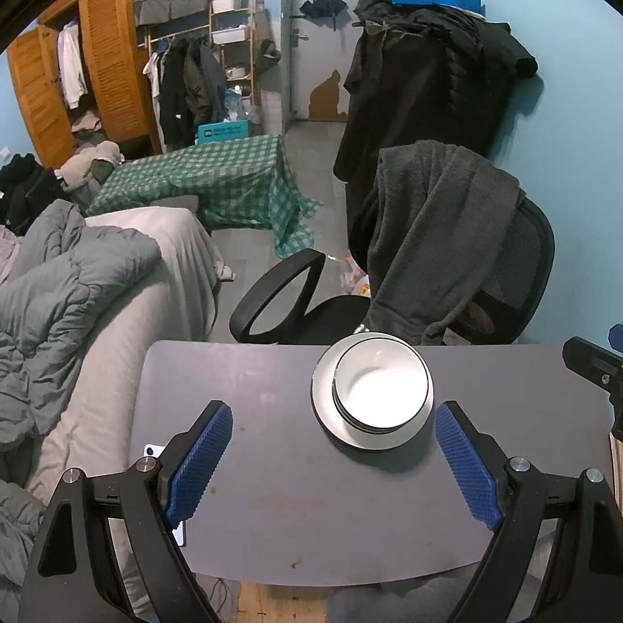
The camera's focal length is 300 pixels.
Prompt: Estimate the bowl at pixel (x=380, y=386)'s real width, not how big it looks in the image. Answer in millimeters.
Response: It's about 103mm across.

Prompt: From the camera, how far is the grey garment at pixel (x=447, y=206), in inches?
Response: Approximately 18.0in.

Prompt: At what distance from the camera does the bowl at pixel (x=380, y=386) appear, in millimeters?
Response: Looks like 305mm.

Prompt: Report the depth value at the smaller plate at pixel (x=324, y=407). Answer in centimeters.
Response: Close to 34.5cm.

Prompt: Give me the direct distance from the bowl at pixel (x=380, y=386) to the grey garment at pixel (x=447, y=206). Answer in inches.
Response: Around 13.4in, point to point.

